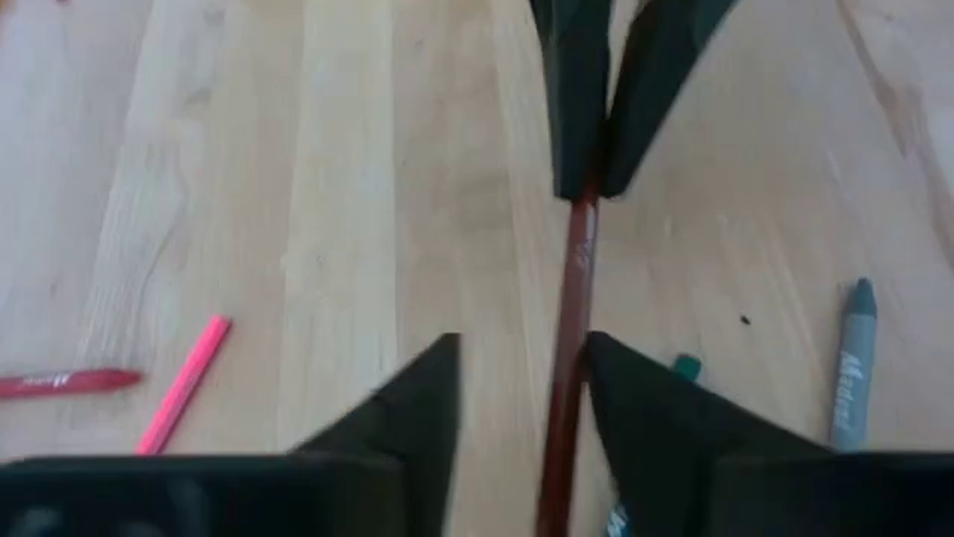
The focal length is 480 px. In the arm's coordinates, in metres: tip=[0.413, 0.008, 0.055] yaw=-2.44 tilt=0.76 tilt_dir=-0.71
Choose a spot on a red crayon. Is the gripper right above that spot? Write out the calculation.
Red crayon: pixel (87, 381)
Where the gripper would land: (538, 395)
Offset right in the picture ≈ -0.177 m
Offset up in the picture ≈ 0.009 m
Picture right, in the arm's axes = (cos(yaw), sin(yaw)) = (cos(-2.44), sin(-2.44)) = (-0.764, -0.645)
Picture up, in the arm's axes = (-sin(yaw), cos(yaw)) = (0.645, -0.764)
Move = offset right · picture right + offset up · picture up = -0.177 · (-0.764, -0.645) + 0.009 · (0.645, -0.764) = (0.141, 0.107) m
Goal = tip + move = (0.413, 0.008) + (0.141, 0.107) = (0.554, 0.115) m
Distance to move = √(0.141² + 0.107²) = 0.177 m
Lined up (within 0.02 m)? 0.177 ≥ 0.02, so no
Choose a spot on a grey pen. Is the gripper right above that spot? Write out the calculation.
Grey pen: pixel (856, 357)
Where the gripper would land: (538, 395)
Offset right in the picture ≈ 0.099 m
Offset up in the picture ≈ 0.008 m
Picture right, in the arm's axes = (cos(yaw), sin(yaw)) = (cos(-2.44), sin(-2.44)) = (-0.764, -0.645)
Picture up, in the arm's axes = (-sin(yaw), cos(yaw)) = (0.645, -0.764)
Move = offset right · picture right + offset up · picture up = 0.099 · (-0.764, -0.645) + 0.008 · (0.645, -0.764) = (-0.070, -0.070) m
Goal = tip + move = (0.413, 0.008) + (-0.070, -0.070) = (0.343, -0.062) m
Distance to move = √((-0.070)² + (-0.070)²) = 0.099 m
Lined up (within 0.02 m)? 0.099 ≥ 0.02, so no
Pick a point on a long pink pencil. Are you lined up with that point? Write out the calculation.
Long pink pencil: pixel (170, 410)
Where the gripper would land: (538, 395)
Offset right in the picture ≈ -0.137 m
Offset up in the picture ≈ -0.003 m
Picture right, in the arm's axes = (cos(yaw), sin(yaw)) = (cos(-2.44), sin(-2.44)) = (-0.764, -0.645)
Picture up, in the arm's axes = (-sin(yaw), cos(yaw)) = (0.645, -0.764)
Move = offset right · picture right + offset up · picture up = -0.137 · (-0.764, -0.645) + (-0.003) · (0.645, -0.764) = (0.103, 0.091) m
Goal = tip + move = (0.413, 0.008) + (0.103, 0.091) = (0.516, 0.099) m
Distance to move = √(0.103² + 0.091²) = 0.137 m
Lined up (within 0.02 m)? 0.137 ≥ 0.02, so no
